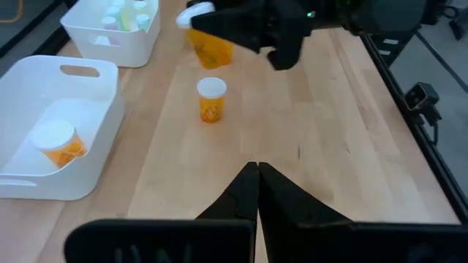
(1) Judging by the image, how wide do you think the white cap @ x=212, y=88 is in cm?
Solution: 4.5cm
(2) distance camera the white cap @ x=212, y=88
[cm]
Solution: 36.9cm
